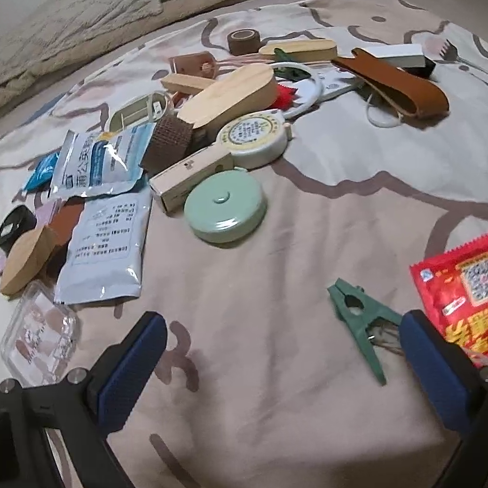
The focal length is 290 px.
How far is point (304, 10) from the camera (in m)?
0.342
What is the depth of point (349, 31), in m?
0.299
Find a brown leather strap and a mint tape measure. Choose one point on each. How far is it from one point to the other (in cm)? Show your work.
Brown leather strap: at (397, 85), depth ≈ 18.8 cm
Mint tape measure: at (226, 212), depth ≈ 15.8 cm
Offset across the image ≈ 15.8 cm
Depth offset = 18.8 - 15.8 = 3.0 cm
Distance = √(offset across the image² + depth offset²) = √(15.8² + 3.0²) = 16.1 cm
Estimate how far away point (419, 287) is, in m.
0.127
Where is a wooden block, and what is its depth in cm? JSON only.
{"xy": [233, 97], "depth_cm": 20.3}
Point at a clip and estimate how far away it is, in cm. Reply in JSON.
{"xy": [360, 320], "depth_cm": 12.2}
